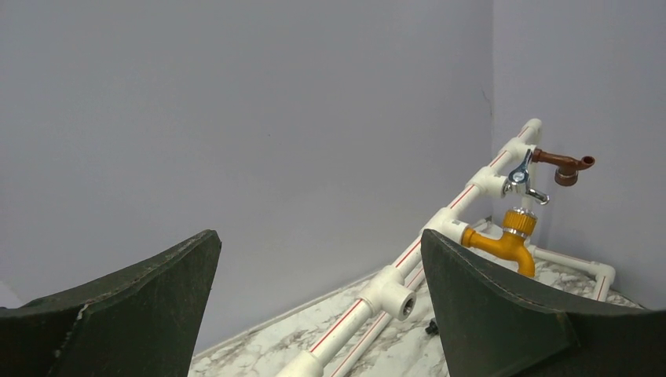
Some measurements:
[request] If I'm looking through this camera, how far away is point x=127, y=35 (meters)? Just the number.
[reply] 0.558
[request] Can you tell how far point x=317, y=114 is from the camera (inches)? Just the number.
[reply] 29.4
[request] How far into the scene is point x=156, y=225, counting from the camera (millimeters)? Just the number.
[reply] 701
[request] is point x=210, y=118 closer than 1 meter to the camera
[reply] Yes
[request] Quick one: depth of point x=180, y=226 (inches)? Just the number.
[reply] 28.4
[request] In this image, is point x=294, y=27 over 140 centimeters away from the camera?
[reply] No
